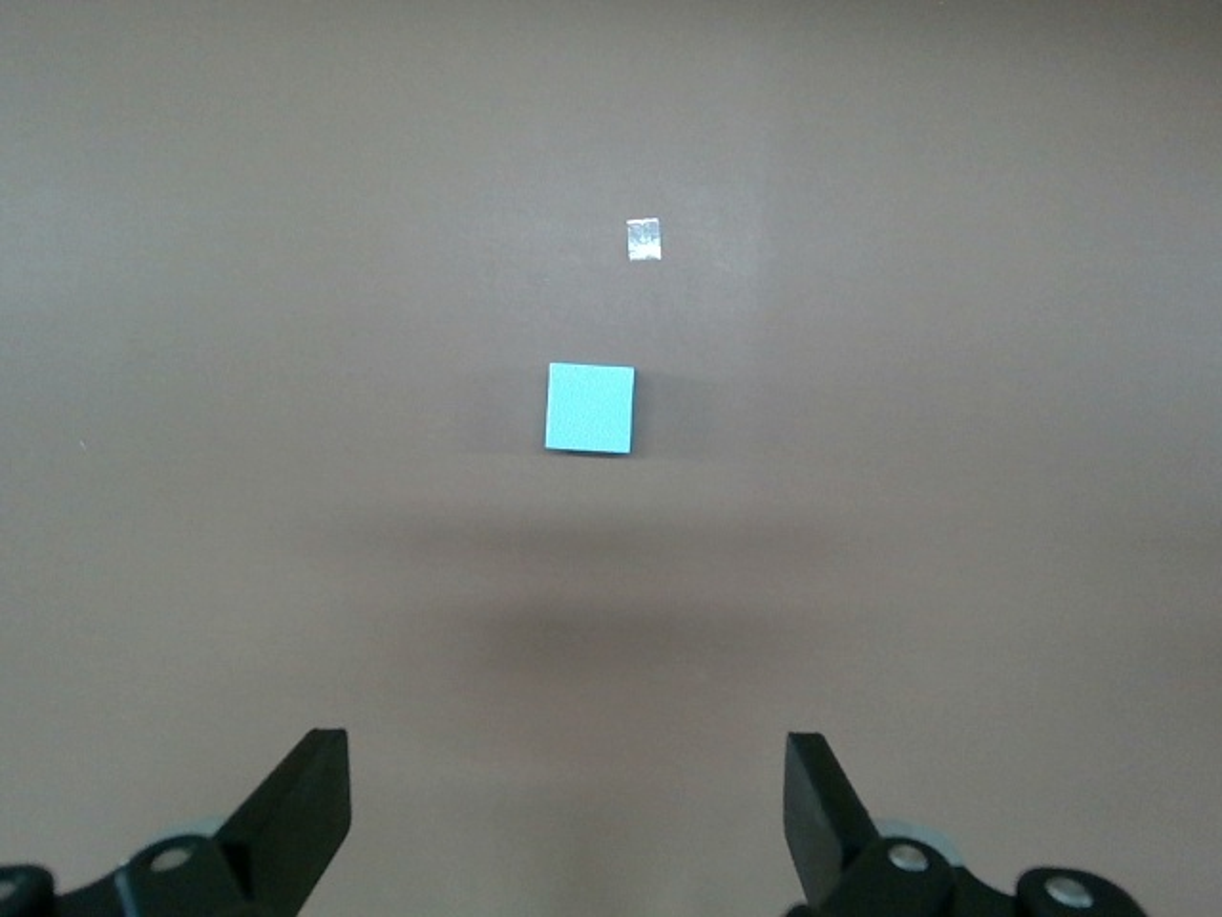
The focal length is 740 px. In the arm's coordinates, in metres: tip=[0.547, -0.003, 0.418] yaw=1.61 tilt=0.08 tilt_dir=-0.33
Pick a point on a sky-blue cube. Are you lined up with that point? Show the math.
Sky-blue cube: pixel (587, 396)
Spot straight below the gripper: (620, 456)
Offset right in the picture: about -0.021 m
Offset up in the picture: about 0.052 m
Picture right, in the arm's axes = (cos(yaw), sin(yaw)) = (cos(1.61), sin(1.61)) = (-0.039, 0.999)
Picture up, in the arm's axes = (-sin(yaw), cos(yaw)) = (-0.999, -0.039)
Move = offset right * picture right + offset up * picture up = -0.021 * (-0.039, 0.999) + 0.052 * (-0.999, -0.039) = (-0.051, -0.023) m
Goal = tip + move = (0.547, -0.003) + (-0.051, -0.023) = (0.496, -0.026) m
Distance to move = sqrt((-0.051)^2 + (-0.023)^2) = 0.056 m
Lined up (within 0.02 m)? 0.056 >= 0.02, so no
